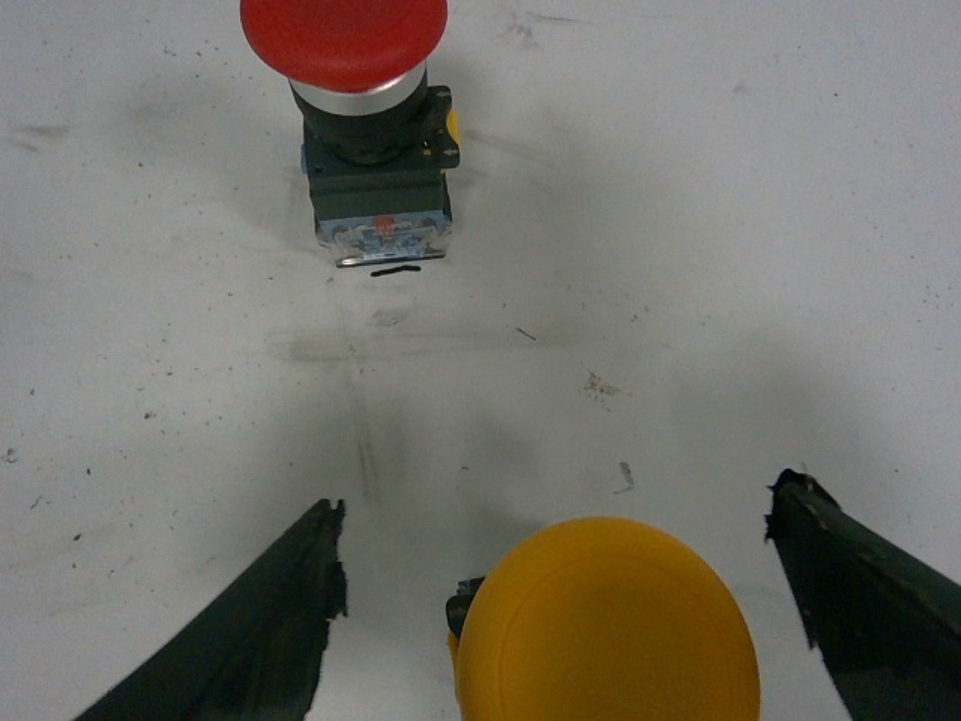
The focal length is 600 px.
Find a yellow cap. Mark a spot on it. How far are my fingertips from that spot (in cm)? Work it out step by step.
Where the fingertips would meet: pixel (528, 502), depth: about 10.0 cm
Yellow cap: pixel (602, 622), depth: about 7.5 cm
Ahead = object depth - fingertip depth = 7.5 - 10.0 = -2.5 cm
Right of the fingertips: about 0.7 cm
Down from the fingertips: about 1.0 cm
Straight-line distance = sqrt(ahead^2 + right^2 + down^2) = sqrt((-2.5)^2 + 0.7^2 + 1.0^2) = 2.8 cm
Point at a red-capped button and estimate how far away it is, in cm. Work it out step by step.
Position in the image: (346, 45)
Opposite edges: (251, 46), (436, 46)
Apparent span = 436 - 251 = 185 px
Real span: about 3.4 cm
Depth = focal length * real span / apparent span = 600 * 3.4 / 185 = 11.0 cm
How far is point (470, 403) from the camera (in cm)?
16.3
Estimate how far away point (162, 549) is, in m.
0.147
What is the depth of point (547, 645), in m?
0.074
